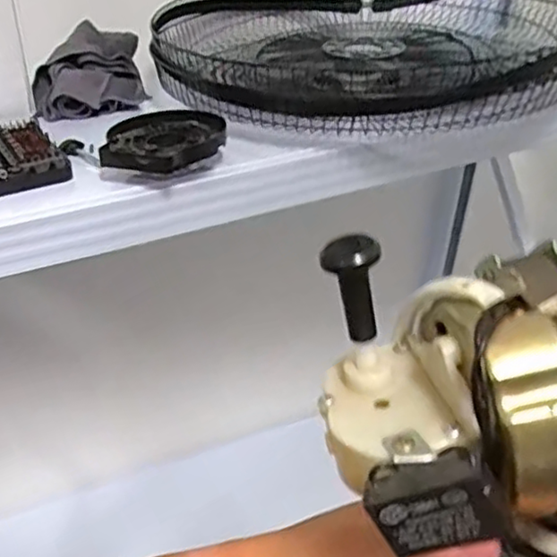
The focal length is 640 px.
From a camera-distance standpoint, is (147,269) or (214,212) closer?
(214,212)

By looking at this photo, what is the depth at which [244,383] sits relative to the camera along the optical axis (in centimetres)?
142.0

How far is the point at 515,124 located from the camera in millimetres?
808

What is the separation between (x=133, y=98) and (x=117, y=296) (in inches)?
17.31

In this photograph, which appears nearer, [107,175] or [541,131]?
[107,175]

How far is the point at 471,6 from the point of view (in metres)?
1.03

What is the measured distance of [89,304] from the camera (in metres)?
1.14

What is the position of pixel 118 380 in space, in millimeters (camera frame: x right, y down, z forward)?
(-335, 211, 1288)

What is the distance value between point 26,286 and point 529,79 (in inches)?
30.44

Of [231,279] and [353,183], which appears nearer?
[353,183]

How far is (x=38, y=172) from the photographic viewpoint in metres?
0.60

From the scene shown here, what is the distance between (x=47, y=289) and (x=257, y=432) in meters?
0.63

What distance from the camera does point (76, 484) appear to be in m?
1.32

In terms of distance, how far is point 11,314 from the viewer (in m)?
1.06

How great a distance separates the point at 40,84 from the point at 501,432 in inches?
30.99

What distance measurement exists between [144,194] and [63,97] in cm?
27.4

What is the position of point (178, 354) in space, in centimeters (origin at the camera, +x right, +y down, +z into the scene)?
(-21.3, 15.9, 132.0)

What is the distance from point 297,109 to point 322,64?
215 mm

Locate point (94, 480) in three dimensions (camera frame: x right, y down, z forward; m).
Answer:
(-0.411, 0.451, 1.343)

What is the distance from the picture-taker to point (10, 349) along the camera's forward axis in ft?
3.65

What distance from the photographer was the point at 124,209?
597 mm

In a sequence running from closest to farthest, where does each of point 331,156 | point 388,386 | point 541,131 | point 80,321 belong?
point 388,386 < point 331,156 < point 541,131 < point 80,321

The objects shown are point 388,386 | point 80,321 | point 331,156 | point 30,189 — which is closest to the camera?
point 388,386
